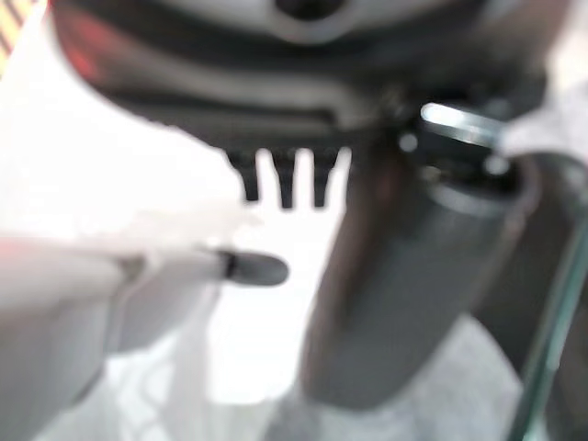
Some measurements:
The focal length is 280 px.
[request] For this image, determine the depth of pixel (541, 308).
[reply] 7.2 inches
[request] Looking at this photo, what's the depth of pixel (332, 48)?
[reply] 2.9 inches
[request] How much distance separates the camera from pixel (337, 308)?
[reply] 5.2 inches
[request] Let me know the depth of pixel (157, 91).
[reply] 3.5 inches
